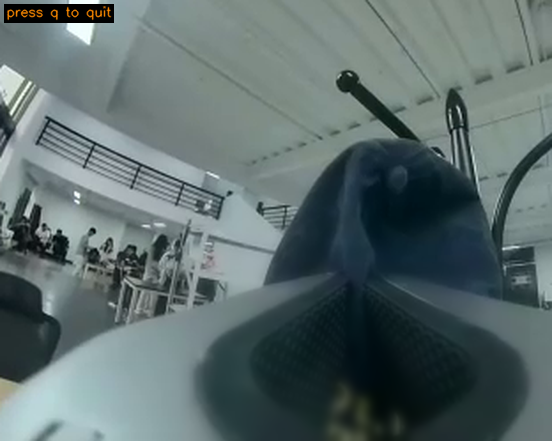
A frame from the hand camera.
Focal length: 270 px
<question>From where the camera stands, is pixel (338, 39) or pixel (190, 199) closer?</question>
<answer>Pixel (338, 39)</answer>
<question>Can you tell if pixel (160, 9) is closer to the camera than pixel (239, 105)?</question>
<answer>Yes</answer>
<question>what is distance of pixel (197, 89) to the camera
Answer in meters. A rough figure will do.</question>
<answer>About 2.2 m</answer>
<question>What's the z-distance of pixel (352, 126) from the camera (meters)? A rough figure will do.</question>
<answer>About 2.2 m</answer>
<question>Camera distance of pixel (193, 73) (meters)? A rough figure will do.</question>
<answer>About 2.0 m</answer>
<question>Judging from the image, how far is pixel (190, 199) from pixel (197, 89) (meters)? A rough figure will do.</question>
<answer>About 5.6 m</answer>
